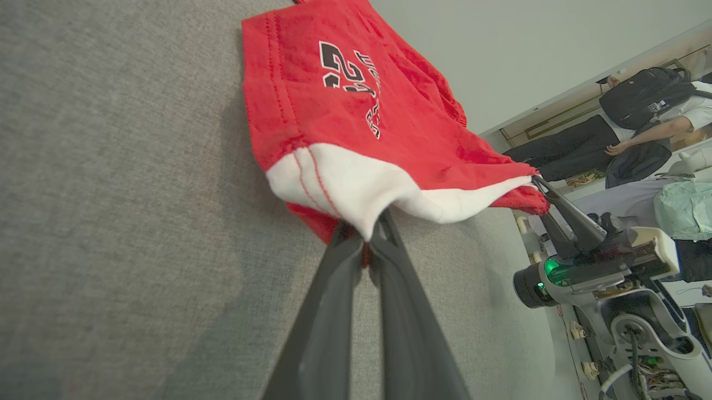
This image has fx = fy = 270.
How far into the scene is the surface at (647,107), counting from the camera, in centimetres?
148 cm
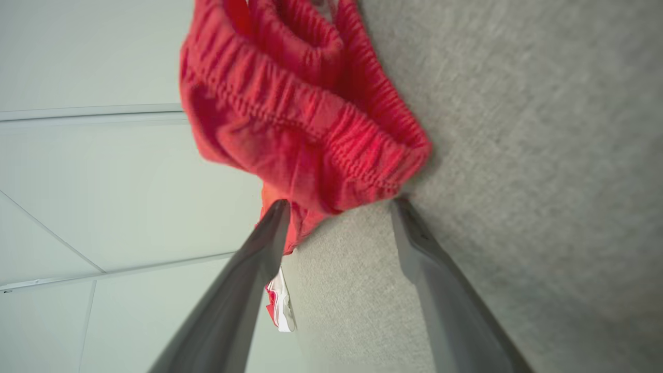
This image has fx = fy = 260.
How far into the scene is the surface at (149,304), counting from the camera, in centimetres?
111 cm
